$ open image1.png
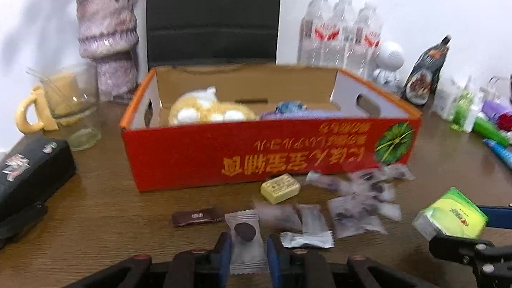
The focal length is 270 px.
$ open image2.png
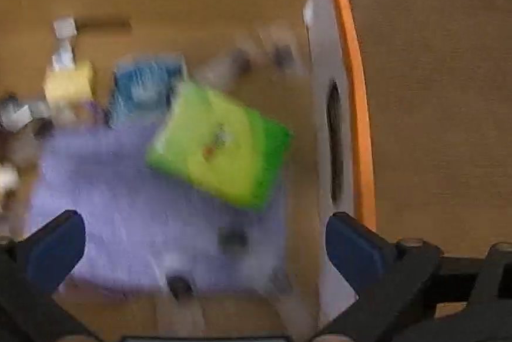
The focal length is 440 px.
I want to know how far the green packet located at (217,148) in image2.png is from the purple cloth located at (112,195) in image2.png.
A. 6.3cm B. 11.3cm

A

